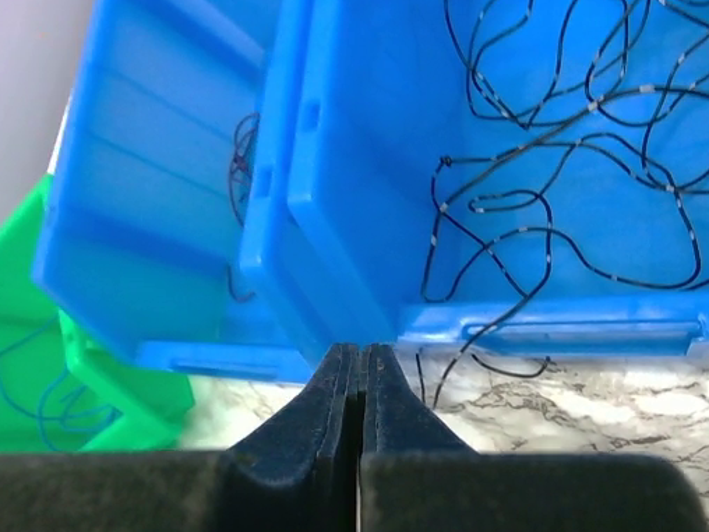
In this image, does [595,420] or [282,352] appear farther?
[282,352]

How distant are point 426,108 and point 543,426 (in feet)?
0.480

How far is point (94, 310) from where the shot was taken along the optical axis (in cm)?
28.2

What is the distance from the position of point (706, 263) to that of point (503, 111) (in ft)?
0.384

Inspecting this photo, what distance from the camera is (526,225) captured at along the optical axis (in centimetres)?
24.6

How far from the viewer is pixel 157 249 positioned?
1.031ft

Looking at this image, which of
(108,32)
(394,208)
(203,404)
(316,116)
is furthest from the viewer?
(203,404)

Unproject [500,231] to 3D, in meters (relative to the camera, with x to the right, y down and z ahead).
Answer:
(0.068, -0.016, 0.252)

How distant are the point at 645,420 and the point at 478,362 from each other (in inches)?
2.90

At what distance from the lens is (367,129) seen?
0.203 metres

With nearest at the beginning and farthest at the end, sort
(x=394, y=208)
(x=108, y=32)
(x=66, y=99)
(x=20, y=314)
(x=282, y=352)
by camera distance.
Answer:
(x=394, y=208)
(x=282, y=352)
(x=108, y=32)
(x=20, y=314)
(x=66, y=99)

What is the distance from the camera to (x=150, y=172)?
0.314m

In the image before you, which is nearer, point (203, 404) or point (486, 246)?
point (486, 246)

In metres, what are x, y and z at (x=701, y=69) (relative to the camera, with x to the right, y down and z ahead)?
(0.143, -0.082, 0.219)

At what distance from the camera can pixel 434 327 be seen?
0.199 metres

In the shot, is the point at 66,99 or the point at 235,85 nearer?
the point at 235,85

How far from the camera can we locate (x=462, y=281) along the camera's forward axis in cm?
25.4

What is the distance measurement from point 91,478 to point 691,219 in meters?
0.232

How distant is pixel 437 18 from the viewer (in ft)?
0.836

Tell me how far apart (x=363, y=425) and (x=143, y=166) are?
0.863ft

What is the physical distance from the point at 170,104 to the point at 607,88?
9.31 inches

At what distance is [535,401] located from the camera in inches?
9.08

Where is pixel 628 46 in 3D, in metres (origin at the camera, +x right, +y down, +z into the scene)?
(0.122, -0.098, 0.239)
